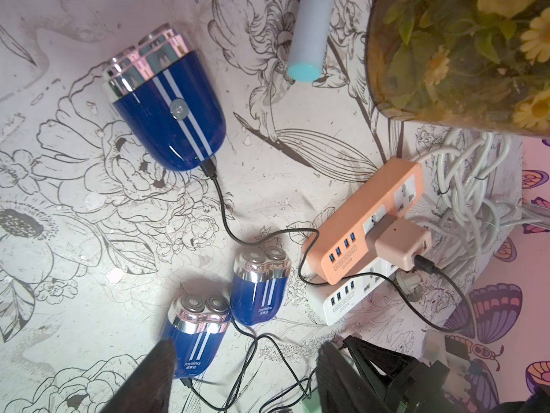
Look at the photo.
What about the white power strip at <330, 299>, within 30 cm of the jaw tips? yes
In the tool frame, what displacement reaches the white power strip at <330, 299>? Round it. 0.10 m to the right, 0.12 m down, 0.15 m forward
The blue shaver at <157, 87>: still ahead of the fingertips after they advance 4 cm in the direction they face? yes
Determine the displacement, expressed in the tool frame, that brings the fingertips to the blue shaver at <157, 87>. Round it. 0.05 m to the left, 0.09 m up, 0.09 m forward
